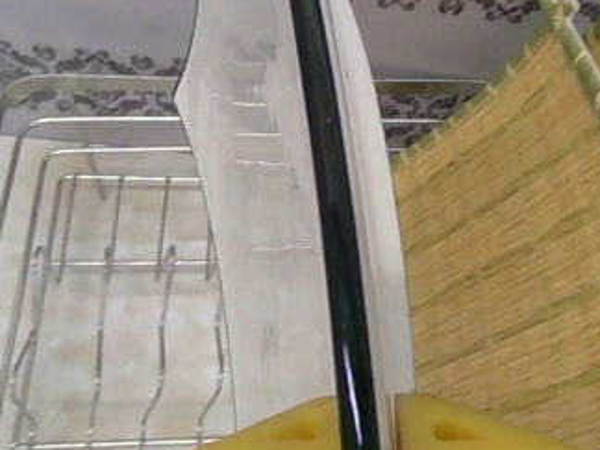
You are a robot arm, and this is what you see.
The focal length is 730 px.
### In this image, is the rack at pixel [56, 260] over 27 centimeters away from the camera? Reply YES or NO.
YES

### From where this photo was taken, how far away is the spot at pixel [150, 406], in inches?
approx. 18.1 inches

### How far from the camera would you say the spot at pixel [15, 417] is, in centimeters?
approx. 45.9 centimeters

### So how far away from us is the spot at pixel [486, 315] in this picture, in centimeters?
approx. 36.3 centimeters

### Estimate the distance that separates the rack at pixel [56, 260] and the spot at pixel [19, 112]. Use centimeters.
approx. 10.7 centimeters

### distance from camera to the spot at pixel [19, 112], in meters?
approx. 0.515 meters

